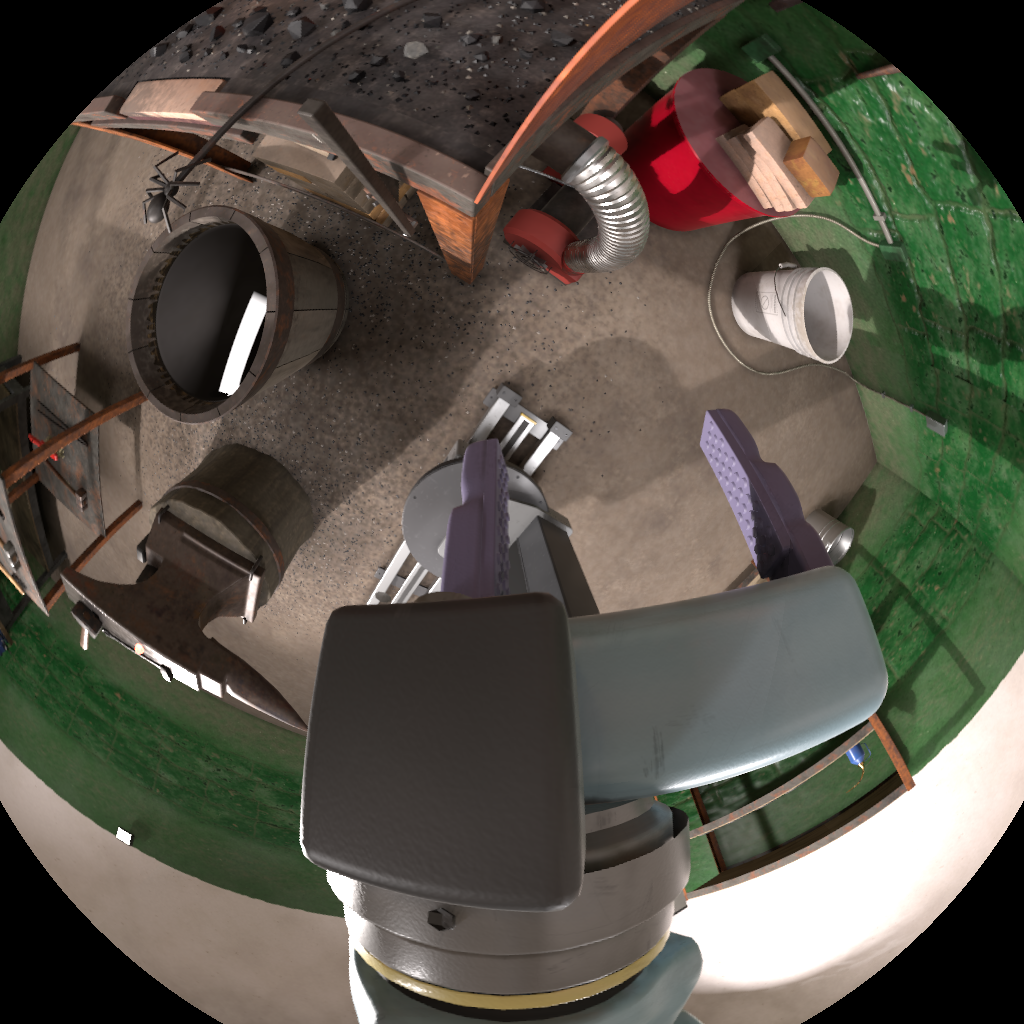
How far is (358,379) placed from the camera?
98.1cm

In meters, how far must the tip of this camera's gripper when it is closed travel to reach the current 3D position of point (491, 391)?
0.997

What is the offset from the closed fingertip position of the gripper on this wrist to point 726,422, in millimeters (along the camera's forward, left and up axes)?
(-23, -70, 9)

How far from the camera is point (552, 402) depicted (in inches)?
43.30

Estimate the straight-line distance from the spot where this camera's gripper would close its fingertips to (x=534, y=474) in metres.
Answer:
1.120

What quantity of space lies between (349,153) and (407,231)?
25.9cm

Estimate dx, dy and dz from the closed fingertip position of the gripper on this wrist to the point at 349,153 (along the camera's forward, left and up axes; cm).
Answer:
(0.9, 10.3, 21.3)

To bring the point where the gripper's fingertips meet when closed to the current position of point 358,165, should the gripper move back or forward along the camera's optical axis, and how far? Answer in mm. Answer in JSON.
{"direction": "forward", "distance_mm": 29}

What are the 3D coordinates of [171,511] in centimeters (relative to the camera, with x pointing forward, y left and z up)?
(70.7, 101.2, 0.1)

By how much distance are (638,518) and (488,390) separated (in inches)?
30.94

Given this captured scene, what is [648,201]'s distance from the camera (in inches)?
26.98

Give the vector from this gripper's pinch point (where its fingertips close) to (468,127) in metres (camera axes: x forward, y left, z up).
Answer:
(0.069, 0.038, 0.337)

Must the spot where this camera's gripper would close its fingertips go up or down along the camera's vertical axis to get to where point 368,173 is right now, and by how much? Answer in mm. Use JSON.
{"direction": "up", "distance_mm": 239}

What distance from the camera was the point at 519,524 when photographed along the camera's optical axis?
1.009m

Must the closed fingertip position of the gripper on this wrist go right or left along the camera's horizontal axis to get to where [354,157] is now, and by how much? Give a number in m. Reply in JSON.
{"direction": "left", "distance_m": 0.103}

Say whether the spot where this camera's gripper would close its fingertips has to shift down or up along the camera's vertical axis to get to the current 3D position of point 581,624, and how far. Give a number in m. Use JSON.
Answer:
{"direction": "down", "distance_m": 0.038}

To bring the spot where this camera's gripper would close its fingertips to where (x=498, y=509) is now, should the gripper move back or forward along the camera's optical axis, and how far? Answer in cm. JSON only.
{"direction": "back", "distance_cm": 2.2}

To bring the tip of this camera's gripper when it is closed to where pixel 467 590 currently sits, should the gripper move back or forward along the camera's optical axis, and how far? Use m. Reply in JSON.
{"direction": "back", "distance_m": 0.039}

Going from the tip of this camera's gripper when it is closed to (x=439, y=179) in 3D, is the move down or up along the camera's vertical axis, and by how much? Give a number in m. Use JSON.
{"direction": "up", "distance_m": 0.259}
